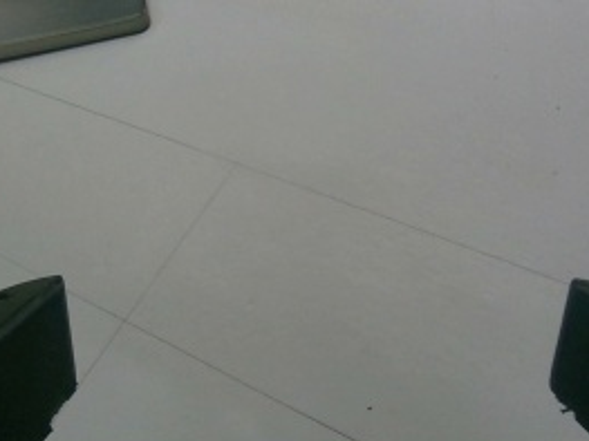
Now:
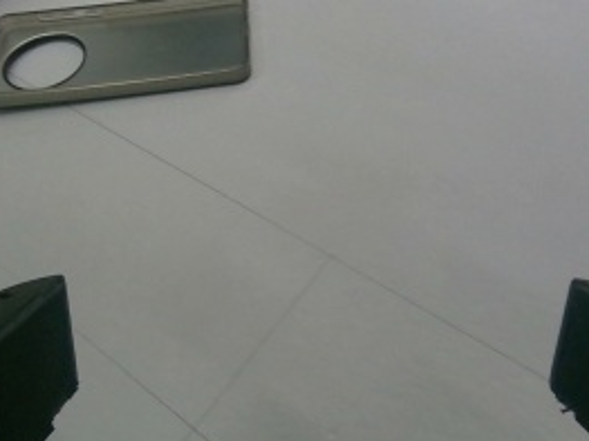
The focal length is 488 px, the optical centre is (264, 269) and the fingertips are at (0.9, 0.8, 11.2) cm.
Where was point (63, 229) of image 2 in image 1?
out of view
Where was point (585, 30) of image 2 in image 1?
out of view
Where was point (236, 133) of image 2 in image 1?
[141, 74]
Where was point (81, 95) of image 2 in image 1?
out of view
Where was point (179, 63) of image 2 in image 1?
[80, 18]
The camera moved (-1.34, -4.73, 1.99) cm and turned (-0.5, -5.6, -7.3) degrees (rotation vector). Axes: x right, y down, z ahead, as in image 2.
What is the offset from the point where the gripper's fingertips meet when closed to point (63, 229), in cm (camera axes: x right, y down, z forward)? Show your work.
Match in image 1: out of view, so can't triangulate
Depth by eye ≈ 23.9 cm
Right of the camera = (x - centre x) * depth / focal length = (63 - 264) * 23.9 / 488 = -9.8 cm
Down from the camera = (y - centre y) * depth / focal length = (229 - 269) * 23.9 / 488 = -2.0 cm
From the fingertips = (right, down, depth) - fingertips = (-9.8, -2.0, 23.9) - (0.9, 0.8, 11.2) = (-10.7, -2.8, 12.7) cm
Between the fingers? no
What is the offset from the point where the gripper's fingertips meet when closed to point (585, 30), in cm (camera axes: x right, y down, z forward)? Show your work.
Match in image 1: out of view, so can't triangulate
Depth by eye ≈ 26.7 cm
Right of the camera ≈ 17.8 cm
Down from the camera ≈ -13.3 cm
From the fingertips = (right, down, depth) - fingertips = (17.8, -13.3, 26.7) - (0.9, 0.8, 11.2) = (16.9, -14.1, 15.5) cm
Between the fingers? no
